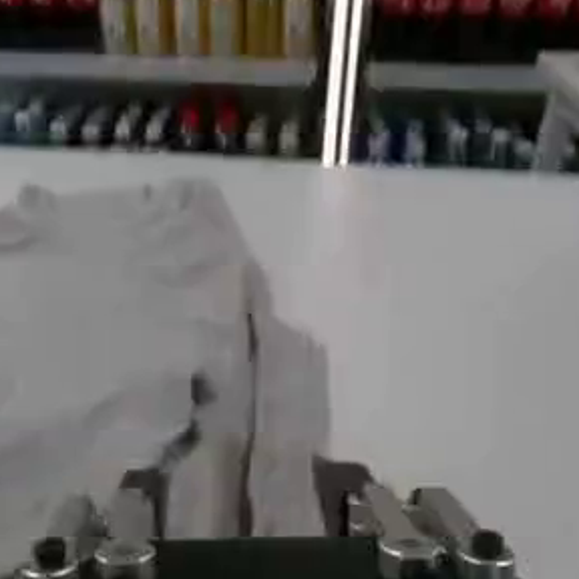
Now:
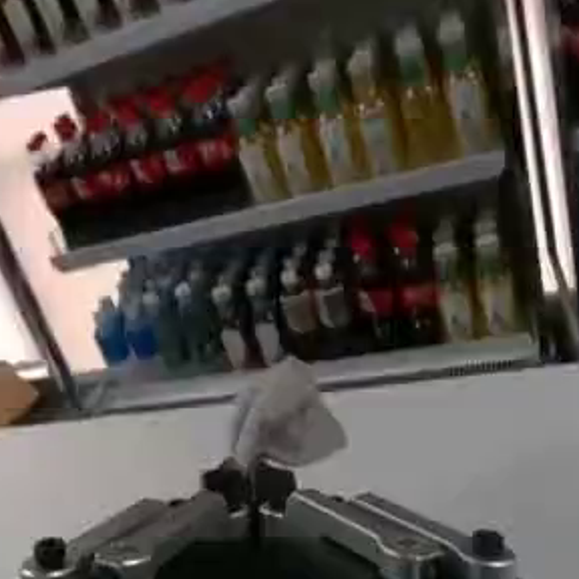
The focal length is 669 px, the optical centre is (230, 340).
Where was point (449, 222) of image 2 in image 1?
[263, 117]
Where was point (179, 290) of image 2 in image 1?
[19, 117]
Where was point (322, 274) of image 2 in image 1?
[152, 134]
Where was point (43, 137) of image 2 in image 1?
out of view
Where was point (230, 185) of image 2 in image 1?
[86, 28]
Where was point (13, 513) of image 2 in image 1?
out of view
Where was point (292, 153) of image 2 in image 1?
[147, 16]
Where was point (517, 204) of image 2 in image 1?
[317, 114]
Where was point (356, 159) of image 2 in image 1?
[201, 39]
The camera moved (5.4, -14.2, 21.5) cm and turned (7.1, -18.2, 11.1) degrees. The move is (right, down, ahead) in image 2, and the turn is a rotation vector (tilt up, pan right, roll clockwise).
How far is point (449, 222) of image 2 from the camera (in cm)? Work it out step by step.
Same point in image 1: (263, 117)
Lens distortion: small
Without the rotation = (263, 117) rotated by (-7.1, 18.2, -11.1) degrees = (443, 173)
Disparity in y = 173 − 222 = -49 px
Pixels from centre = 173 − 340 = -167 px
Depth = (focal length × move down − pixels from centre × move ahead) / disparity = (669 × (-14.2) − (-167) × 21.5) / (-49) = (-9499.8 − (-3590.5)) / (-49) = -5909.3 / (-49) = 120.6 cm
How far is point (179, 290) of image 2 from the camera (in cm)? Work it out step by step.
Same point in image 1: (19, 117)
Lens distortion: small
Without the rotation = (19, 117) rotated by (-7.1, 18.2, -11.1) degrees = (212, 236)
Disparity in y = 236 − 290 = -54 px
Pixels from centre = 236 − 340 = -104 px
Depth = (focal length × move down − pixels from centre × move ahead) / disparity = (669 × (-14.2) − (-104) × 21.5) / (-54) = (-9499.8 − (-2236)) / (-54) = -7263.8 / (-54) = 134.5 cm
